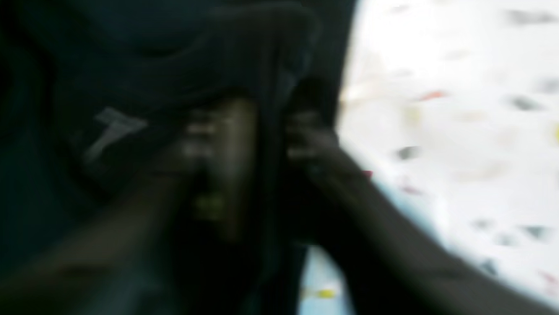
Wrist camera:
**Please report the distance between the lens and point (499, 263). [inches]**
6.3in.

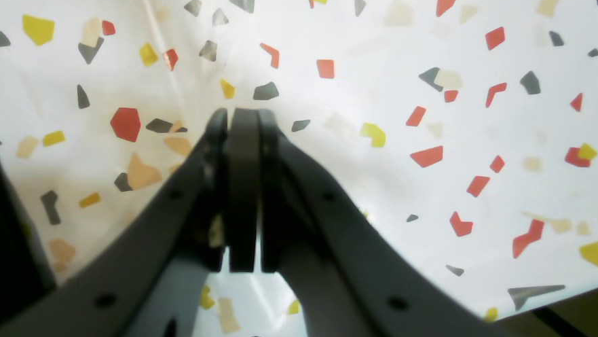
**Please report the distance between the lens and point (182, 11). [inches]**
5.7in.

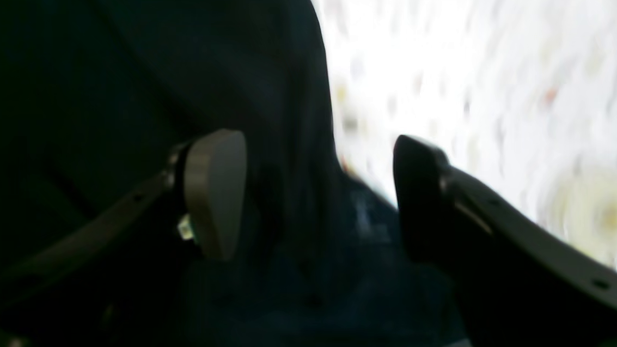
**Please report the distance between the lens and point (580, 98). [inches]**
8.6in.

